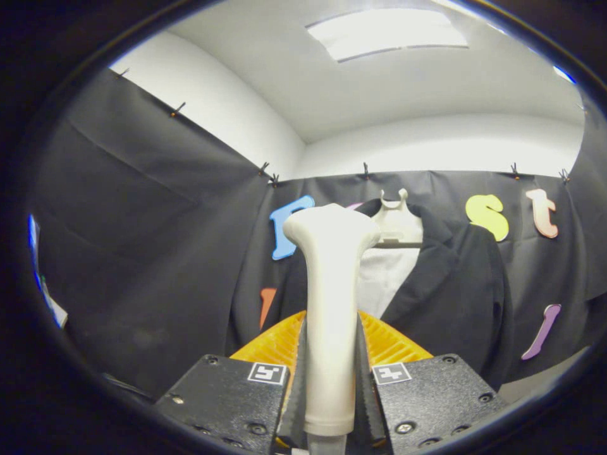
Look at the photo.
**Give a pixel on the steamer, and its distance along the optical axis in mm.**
(x=331, y=303), 110 millimetres

